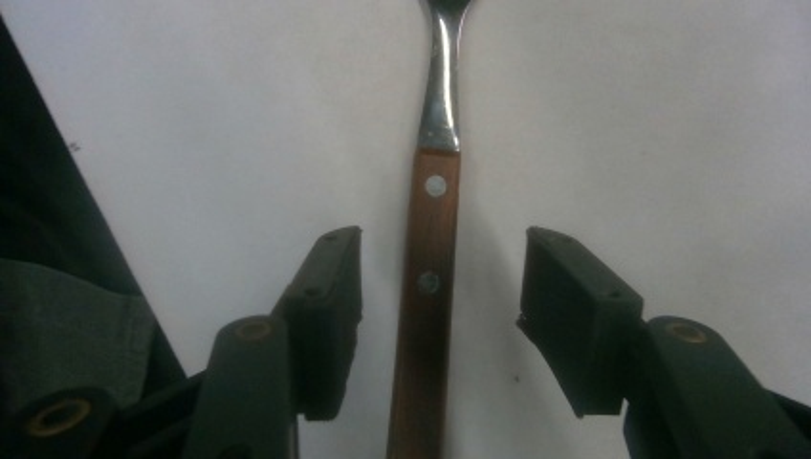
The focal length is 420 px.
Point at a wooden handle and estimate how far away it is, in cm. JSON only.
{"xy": [423, 333], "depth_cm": 12.1}
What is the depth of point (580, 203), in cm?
12.5
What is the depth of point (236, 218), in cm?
12.6
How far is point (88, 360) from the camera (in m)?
0.183
